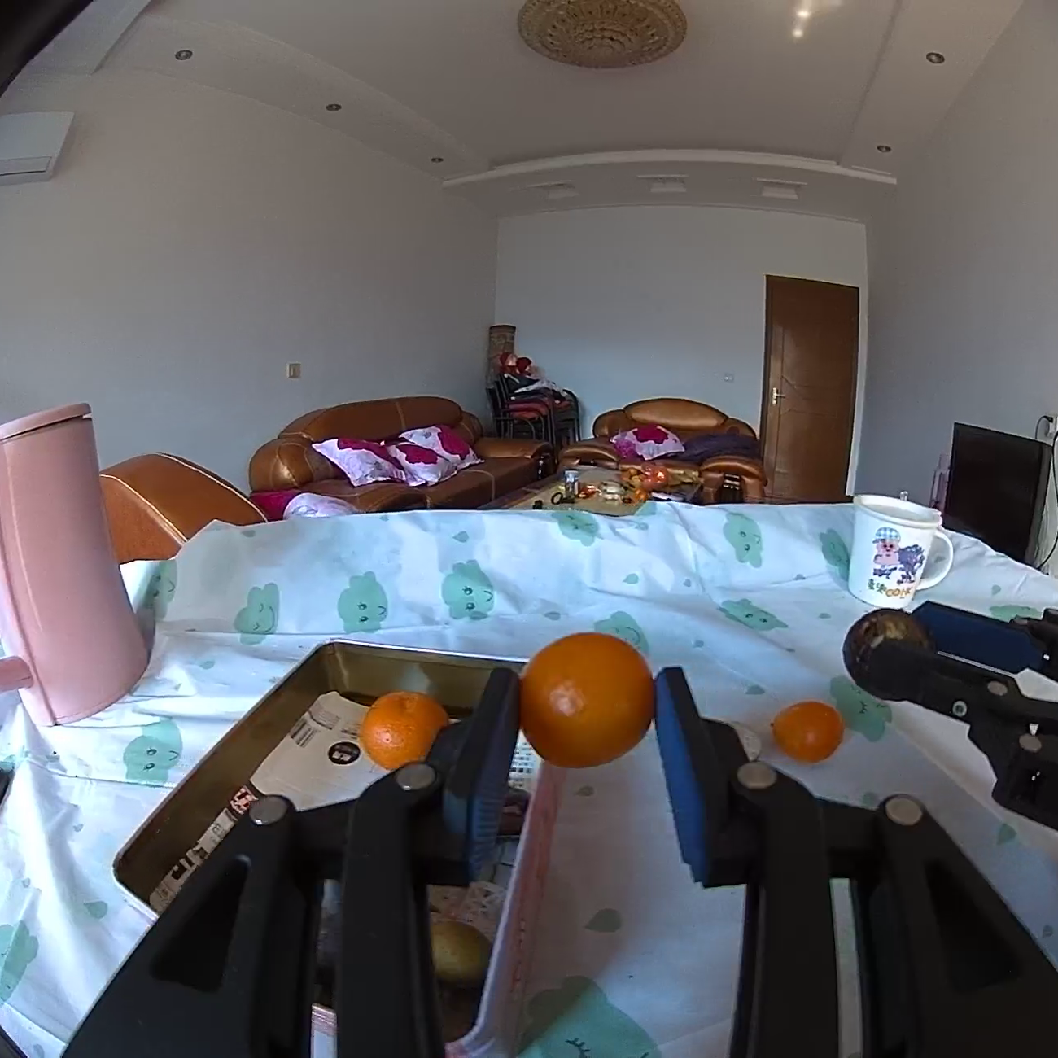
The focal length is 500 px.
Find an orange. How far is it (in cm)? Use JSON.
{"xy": [584, 688], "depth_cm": 11.0}
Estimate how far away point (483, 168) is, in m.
3.071
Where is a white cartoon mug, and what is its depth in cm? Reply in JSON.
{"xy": [896, 534], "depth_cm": 40.4}
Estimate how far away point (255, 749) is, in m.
0.193
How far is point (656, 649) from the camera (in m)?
0.362
